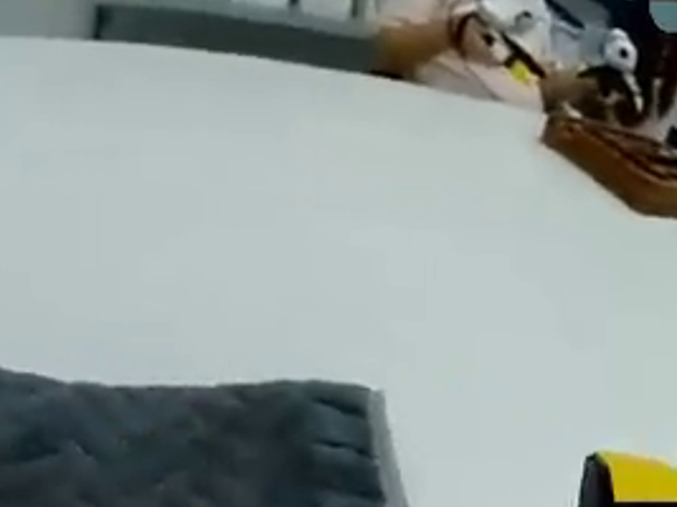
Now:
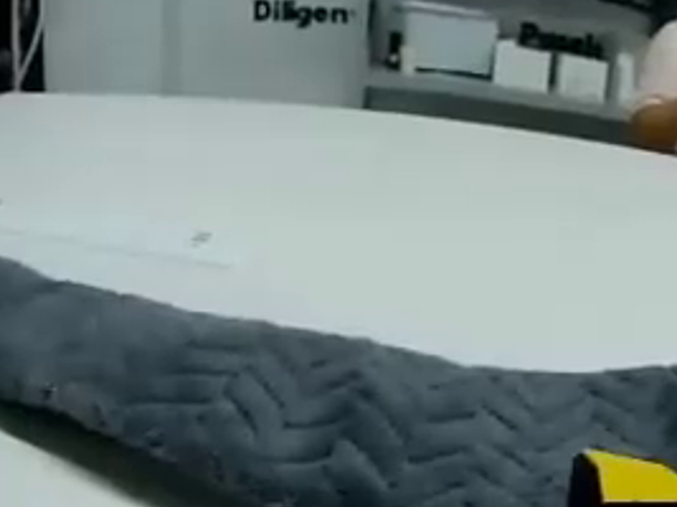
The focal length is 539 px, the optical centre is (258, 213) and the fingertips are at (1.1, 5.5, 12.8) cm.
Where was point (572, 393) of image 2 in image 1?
[180, 416]
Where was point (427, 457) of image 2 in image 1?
[5, 503]
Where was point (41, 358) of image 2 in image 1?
out of view
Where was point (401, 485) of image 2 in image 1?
out of view
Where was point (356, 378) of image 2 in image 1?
out of view
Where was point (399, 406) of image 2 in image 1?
out of view
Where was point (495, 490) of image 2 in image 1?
out of view
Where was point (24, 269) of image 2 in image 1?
out of view
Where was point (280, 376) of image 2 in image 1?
out of view
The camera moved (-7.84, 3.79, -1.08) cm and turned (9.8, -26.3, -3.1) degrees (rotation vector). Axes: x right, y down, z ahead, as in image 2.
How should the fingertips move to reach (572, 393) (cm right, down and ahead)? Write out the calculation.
Match in image 1: (180, 416)
Lens distortion: too large to triangulate
Depth by eye ≈ 18.8 cm
Right of the camera ≈ 13.0 cm
Down from the camera ≈ 7.5 cm
From the fingertips = (right, down, depth) - fingertips = (13.0, 7.5, 18.8) - (1.1, 5.5, 12.8) = (11.9, 2.0, 6.0) cm
Would the fingertips close on that exact spot? no
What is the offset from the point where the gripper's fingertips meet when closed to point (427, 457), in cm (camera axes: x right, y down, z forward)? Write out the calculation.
Match in image 1: (5, 503)
Lens distortion: too large to triangulate
Depth by eye ≈ 16.4 cm
Right of the camera ≈ 5.7 cm
Down from the camera ≈ 8.3 cm
From the fingertips = (right, down, depth) - fingertips = (5.7, 8.3, 16.4) - (1.1, 5.5, 12.8) = (4.6, 2.8, 3.6) cm
Would the fingertips close on that exact spot? no
